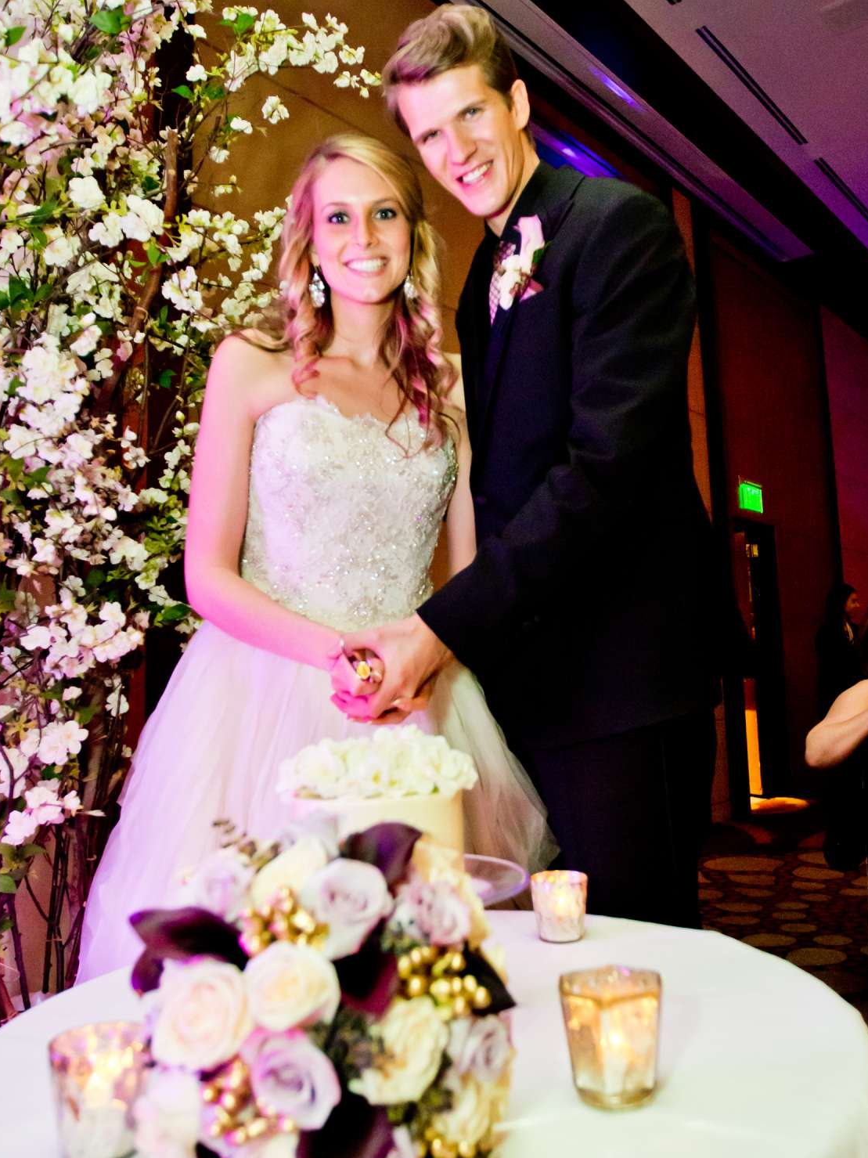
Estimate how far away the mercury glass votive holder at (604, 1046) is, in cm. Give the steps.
Edge pixels: (610, 965), (610, 1110)
True span ≈ 11.0 cm
Apparent span = 1110 − 965 = 145 px
Focal length ≈ 1040 px
Distance = focal length × true span / apparent span = 1040 × 11.0 / 145 = 78.9 cm
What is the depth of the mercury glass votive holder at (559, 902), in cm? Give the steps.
Edge pixels: (558, 869), (558, 943)
True span ≈ 8.6 cm
Apparent span = 943 − 869 = 74 px
Distance = focal length × true span / apparent span = 1040 × 8.6 / 74 = 120.9 cm
